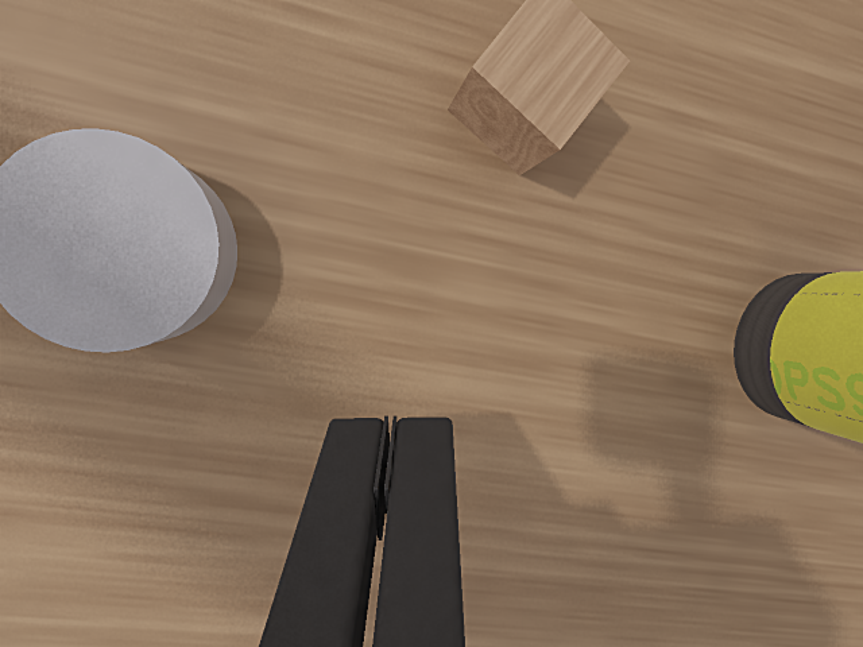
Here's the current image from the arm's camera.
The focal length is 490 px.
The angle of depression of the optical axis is 79°.
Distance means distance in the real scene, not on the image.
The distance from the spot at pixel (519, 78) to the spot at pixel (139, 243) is 99 mm.
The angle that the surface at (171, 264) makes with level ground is 0°.
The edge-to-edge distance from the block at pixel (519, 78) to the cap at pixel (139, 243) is 71 mm.
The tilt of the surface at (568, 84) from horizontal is 0°.
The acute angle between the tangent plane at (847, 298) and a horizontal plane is 90°.
